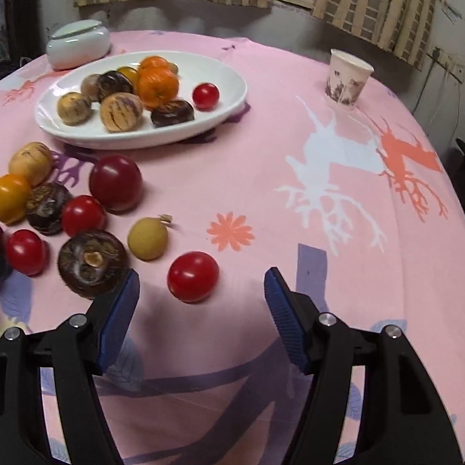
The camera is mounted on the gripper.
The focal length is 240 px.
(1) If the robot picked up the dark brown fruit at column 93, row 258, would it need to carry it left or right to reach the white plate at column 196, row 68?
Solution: Right.
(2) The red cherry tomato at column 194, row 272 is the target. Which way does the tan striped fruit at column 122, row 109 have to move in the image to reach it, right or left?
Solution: Right.
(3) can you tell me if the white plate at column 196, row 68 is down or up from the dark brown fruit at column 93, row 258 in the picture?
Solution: Up.
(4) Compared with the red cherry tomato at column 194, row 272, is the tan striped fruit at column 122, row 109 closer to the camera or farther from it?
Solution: Farther.
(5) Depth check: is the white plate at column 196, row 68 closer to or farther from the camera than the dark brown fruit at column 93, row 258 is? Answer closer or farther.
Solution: Farther.
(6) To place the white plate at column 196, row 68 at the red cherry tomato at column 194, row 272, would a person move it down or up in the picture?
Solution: Down.
